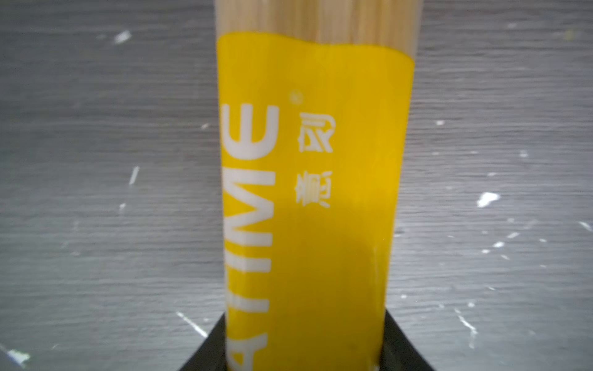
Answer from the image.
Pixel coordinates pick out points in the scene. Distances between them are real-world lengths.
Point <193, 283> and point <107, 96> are 10 cm apart.
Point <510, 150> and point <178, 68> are 17 cm apart.
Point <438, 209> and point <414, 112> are 5 cm apart.
